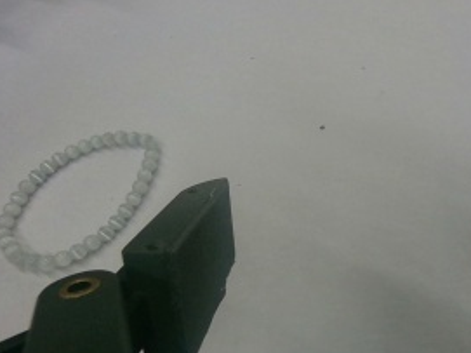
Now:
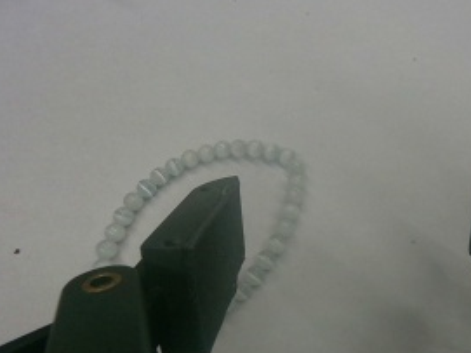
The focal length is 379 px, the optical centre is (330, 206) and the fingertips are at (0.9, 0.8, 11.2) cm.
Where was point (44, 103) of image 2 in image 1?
out of view
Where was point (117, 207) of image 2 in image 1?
[12, 191]
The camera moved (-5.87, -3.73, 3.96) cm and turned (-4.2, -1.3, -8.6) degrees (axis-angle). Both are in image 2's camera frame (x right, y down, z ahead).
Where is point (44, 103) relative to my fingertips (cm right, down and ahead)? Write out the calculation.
Same point in image 1: out of view, so can't triangulate
Estimated depth ≈ 14.1 cm
Right of the camera ≈ -10.8 cm
Down from the camera ≈ -3.9 cm
Offset = (right, down, depth) - fingertips = (-10.8, -3.9, 14.1) - (0.9, 0.8, 11.2) = (-11.7, -4.7, 2.9) cm
Between the fingers? no
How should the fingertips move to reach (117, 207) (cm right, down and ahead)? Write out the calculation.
Same point in image 1: (12, 191)
Lens distortion: small
Without the rotation = (12, 191) rotated by (4.2, 1.3, 8.6) degrees = (31, 117)
Parallax in y = 117 - 207 = -90 px
Pixels from centre = 117 - 206 = -89 px
Depth = (focal length · move down - pixels from centre · move ahead) / parallax = (379 · (-3.73) - (-89) · 3.96) / (-90) = (-1413.67 - (-352.44)) / (-90) = -1061.23 / (-90) = 11.8 cm
Right of the camera = (x - centre x) · depth / focal length = (117 - 330) · 11.8 / 379 = -6.6 cm
Down from the camera = (y - centre y) · depth / focal length = (207 - 206) · 11.8 / 379 = 0.0 cm
Offset = (right, down, depth) - fingertips = (-6.6, 0.0, 11.8) - (0.9, 0.8, 11.2) = (-7.5, -0.8, 0.6) cm
Between the fingers? no
